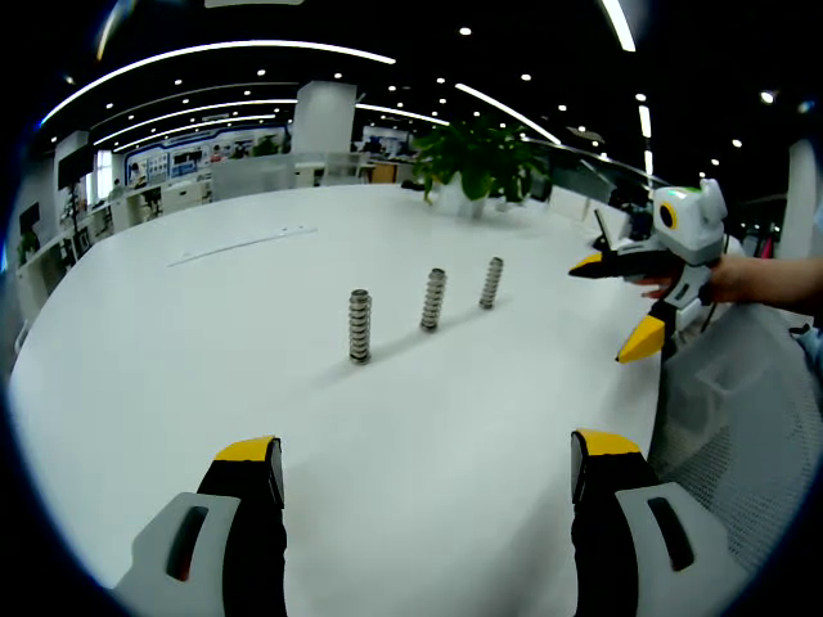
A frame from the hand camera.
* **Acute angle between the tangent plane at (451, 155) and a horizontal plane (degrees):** 86 deg
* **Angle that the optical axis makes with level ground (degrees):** 32 deg
